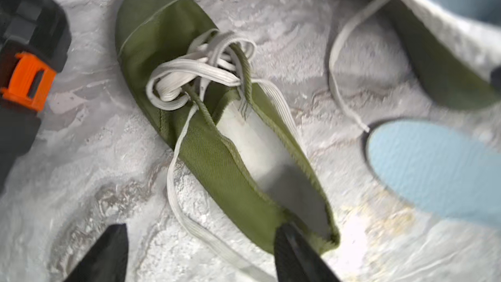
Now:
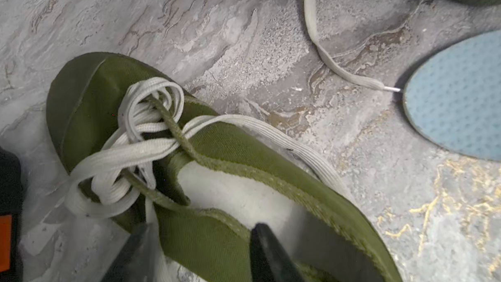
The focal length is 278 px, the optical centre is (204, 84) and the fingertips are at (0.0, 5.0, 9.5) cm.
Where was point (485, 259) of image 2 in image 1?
[370, 253]
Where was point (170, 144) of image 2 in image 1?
[235, 80]
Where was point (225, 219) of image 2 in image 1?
[232, 150]
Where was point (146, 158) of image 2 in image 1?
[220, 80]
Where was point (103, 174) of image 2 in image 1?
[185, 74]
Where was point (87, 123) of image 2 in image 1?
[151, 37]
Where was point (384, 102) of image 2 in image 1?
[355, 133]
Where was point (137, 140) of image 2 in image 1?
[214, 66]
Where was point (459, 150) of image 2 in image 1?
[386, 185]
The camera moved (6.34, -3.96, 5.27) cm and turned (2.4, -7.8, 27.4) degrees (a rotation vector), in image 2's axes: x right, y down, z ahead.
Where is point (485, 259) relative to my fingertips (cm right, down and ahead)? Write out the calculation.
Same point in image 1: (370, 253)
Lens distortion: small
Without the rotation = (370, 253) rotated by (-2.4, 7.8, -27.4) degrees = (504, 171)
Shift in y = 171 − 259 = -88 px
Pixels from centre = 171 − 84 = 87 px
Depth = (focal length × move down − pixels from centre × move ahead) ÷ shift = (278 × (-3.96) − 87 × 5.27) ÷ (-88) = (-1100.88 − 458.49) ÷ (-88) = -1559.37 ÷ (-88) = 17.7 cm
Right of the camera ≈ 17.9 cm
Down from the camera ≈ 10.5 cm
Offset = (right, down, depth) − fingertips = (17.9, 10.5, 17.7) − (0.0, 5.0, 9.5) = (17.9, 5.5, 8.2) cm
Between the fingers? no
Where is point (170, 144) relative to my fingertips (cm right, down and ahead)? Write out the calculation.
Same point in image 1: (235, 80)
Lens distortion: small
Without the rotation = (235, 80) rotated by (-2.4, 7.8, -27.4) degrees = (270, 68)
Shift in x = 270 − 170 = 100 px
Pixels from centre = 270 − 204 = 66 px
Depth = (focal length × move right − pixels from centre × move ahead) ÷ shift = (278 × 6.34 − 66 × 5.27) ÷ 100 = (1762.52 − 347.82) ÷ 100 = 1414.7 ÷ 100 = 14.1 cm
Right of the camera = (x − centre x) × depth ÷ focal length = (170 − 204) × 14.1 ÷ 278 = -1.7 cm
Down from the camera = (y − centre y) × depth ÷ focal length = (144 − 84) × 14.1 ÷ 278 = 3.0 cm
Offset = (right, down, depth) − fingertips = (-1.7, 3.0, 14.1) − (0.0, 5.0, 9.5) = (-1.7, -2.0, 4.6) cm
Between the fingers? no
